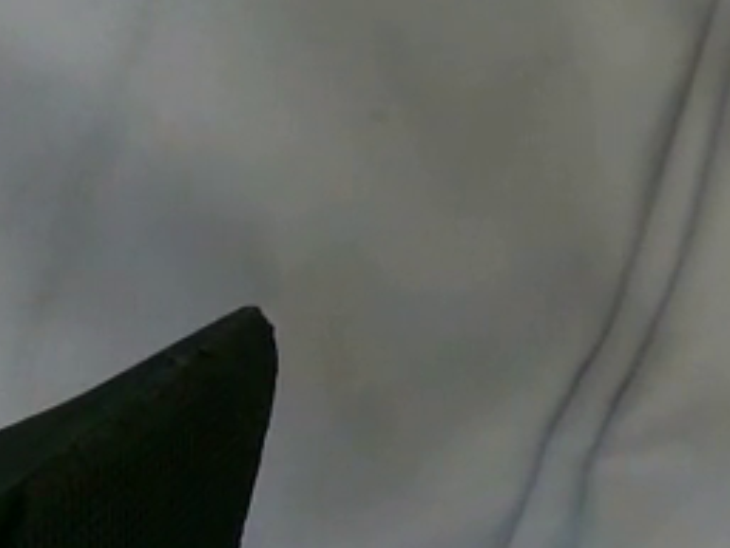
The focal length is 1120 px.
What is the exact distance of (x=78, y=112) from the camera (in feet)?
0.48

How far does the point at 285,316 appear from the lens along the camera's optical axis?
0.17m

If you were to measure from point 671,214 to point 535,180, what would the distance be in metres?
0.02

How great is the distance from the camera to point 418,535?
0.19 metres

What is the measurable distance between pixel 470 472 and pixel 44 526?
0.324 ft

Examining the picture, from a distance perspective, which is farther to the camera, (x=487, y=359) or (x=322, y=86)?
(x=487, y=359)

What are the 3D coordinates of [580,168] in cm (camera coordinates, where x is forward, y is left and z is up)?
(15.6, -3.1, 1.5)

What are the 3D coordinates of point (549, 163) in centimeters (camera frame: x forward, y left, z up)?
(15.5, -2.6, 1.6)

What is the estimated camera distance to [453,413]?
6.98 inches

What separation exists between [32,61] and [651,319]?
95mm

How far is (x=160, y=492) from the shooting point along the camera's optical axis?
0.12m

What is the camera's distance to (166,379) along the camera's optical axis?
4.82 inches

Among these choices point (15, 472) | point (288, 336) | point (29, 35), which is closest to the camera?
point (15, 472)

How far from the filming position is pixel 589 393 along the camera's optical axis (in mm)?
178

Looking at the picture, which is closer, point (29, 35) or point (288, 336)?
point (29, 35)

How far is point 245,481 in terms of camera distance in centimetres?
14.5

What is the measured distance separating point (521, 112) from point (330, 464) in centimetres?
6.5

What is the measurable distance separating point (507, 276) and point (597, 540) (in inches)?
2.35

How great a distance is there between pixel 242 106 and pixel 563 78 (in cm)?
4.2

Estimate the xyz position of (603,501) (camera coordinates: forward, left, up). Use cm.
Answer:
(19.1, -4.1, -3.9)

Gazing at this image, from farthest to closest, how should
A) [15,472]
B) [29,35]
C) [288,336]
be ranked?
[288,336]
[29,35]
[15,472]

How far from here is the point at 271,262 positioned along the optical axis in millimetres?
160

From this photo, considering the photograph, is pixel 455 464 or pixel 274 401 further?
pixel 455 464
